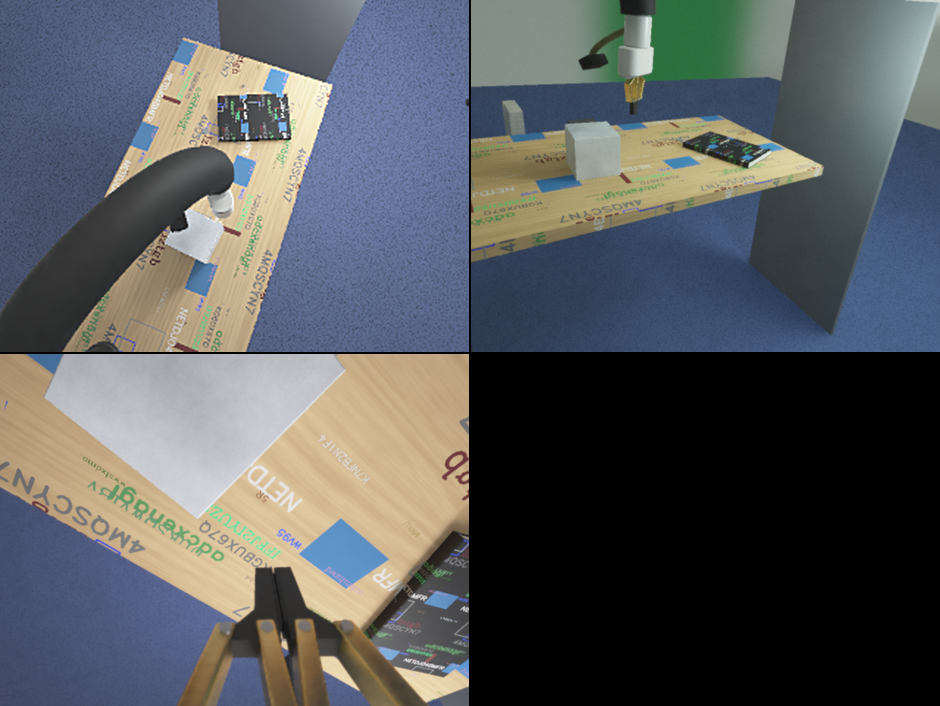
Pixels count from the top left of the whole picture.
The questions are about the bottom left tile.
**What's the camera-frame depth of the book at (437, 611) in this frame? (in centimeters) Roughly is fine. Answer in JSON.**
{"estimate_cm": 30}

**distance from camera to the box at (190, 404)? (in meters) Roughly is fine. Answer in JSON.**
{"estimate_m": 0.12}

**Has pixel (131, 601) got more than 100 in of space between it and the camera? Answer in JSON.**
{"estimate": false}

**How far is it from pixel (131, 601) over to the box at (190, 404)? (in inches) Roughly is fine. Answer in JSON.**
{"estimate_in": 64}

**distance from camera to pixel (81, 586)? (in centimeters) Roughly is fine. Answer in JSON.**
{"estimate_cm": 150}

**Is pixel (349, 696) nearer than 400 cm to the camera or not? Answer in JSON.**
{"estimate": true}

